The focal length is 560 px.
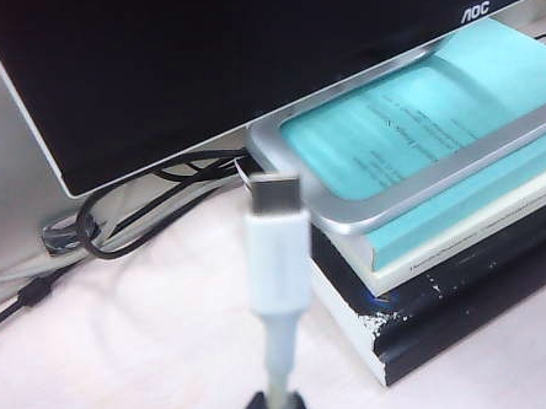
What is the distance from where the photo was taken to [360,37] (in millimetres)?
310

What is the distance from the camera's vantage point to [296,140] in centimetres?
41.4

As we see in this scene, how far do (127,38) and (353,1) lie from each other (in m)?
0.120

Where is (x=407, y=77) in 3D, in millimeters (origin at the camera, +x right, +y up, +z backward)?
(111, 105, -450)

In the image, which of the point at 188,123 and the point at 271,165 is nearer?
the point at 188,123

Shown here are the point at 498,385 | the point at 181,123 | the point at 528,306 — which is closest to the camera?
the point at 181,123

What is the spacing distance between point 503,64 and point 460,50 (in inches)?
1.57

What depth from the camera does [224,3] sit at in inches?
10.09

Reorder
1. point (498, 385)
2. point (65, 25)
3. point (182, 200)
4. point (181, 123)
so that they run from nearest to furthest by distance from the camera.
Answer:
point (65, 25), point (181, 123), point (498, 385), point (182, 200)

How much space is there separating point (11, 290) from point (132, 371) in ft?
0.440

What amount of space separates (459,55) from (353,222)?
0.212 meters

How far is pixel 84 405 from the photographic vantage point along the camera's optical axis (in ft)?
1.325

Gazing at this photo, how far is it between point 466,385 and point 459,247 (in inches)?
3.65

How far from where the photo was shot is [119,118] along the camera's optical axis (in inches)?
10.55

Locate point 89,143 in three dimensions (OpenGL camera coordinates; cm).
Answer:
(-8.4, 2.9, -26.9)

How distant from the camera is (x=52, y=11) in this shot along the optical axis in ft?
0.739

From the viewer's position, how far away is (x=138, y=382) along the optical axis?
0.409 m

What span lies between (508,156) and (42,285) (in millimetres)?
371

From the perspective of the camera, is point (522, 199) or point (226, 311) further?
point (226, 311)

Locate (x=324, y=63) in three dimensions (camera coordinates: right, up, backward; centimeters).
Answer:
(2.8, 7.9, -30.7)

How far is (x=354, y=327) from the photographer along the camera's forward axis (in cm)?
37.7

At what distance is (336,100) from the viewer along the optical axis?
44.2 centimetres

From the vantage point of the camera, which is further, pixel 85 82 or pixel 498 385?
pixel 498 385
